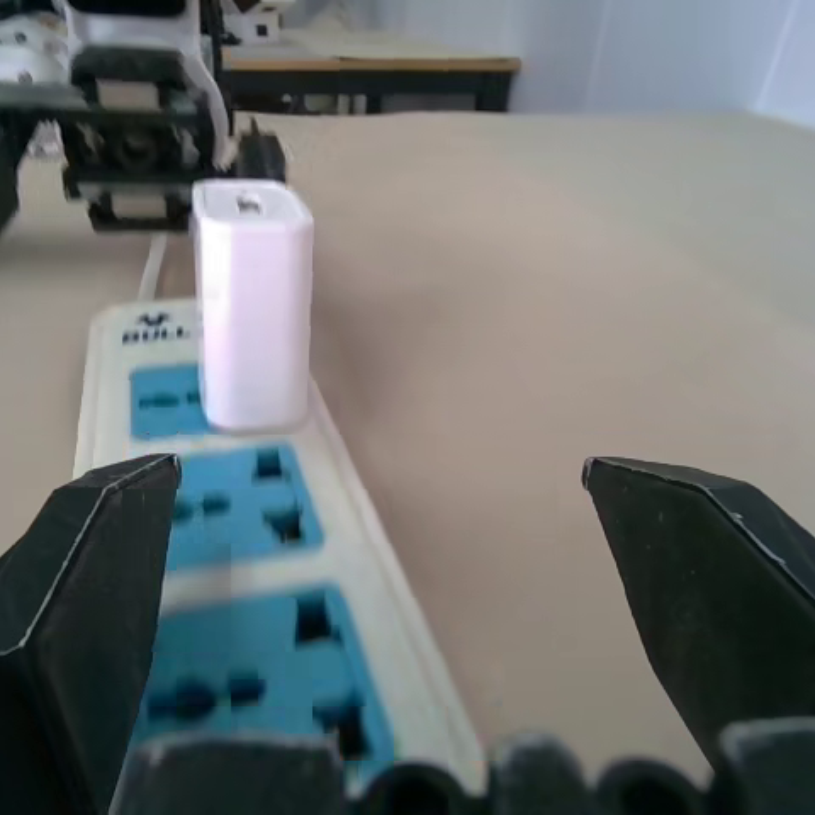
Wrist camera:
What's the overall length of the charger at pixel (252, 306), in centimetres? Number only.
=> 6.2
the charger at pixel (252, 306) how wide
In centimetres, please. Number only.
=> 2.5
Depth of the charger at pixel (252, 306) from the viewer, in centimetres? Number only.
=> 14.9
